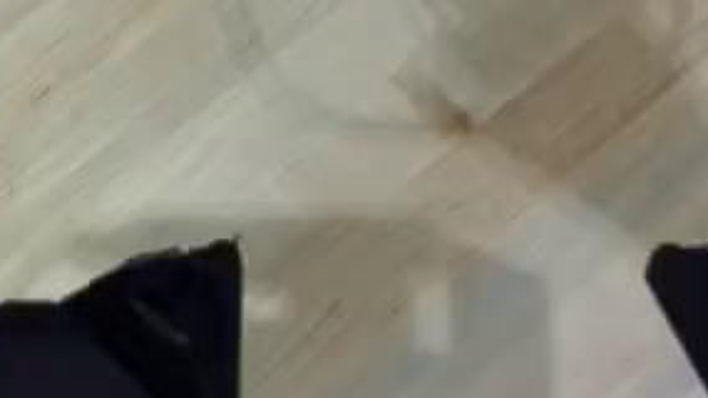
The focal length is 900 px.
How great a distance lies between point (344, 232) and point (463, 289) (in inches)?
2.48

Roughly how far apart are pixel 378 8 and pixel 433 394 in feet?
0.623

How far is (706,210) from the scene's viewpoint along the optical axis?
0.464 metres

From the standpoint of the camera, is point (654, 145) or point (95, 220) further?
point (654, 145)

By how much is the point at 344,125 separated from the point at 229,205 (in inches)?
2.70

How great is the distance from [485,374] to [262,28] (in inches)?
7.84

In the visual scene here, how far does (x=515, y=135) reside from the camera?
0.457 m

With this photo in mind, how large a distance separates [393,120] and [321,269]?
82 millimetres

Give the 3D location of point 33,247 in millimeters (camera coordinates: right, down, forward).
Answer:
(-153, 23, 418)

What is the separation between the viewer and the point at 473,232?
448 mm

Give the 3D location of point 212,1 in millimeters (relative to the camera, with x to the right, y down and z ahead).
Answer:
(-71, -99, 447)

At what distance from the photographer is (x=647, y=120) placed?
0.467m

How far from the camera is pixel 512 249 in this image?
0.449 meters

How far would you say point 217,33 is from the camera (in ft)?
1.460

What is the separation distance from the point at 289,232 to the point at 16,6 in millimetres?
177

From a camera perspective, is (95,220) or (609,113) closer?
(95,220)

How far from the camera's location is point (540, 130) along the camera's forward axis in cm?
45.9

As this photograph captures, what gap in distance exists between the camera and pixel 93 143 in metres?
0.429

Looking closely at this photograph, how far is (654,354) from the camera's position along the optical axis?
45.0cm

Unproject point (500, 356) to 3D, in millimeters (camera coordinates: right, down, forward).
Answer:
(68, 75, 440)
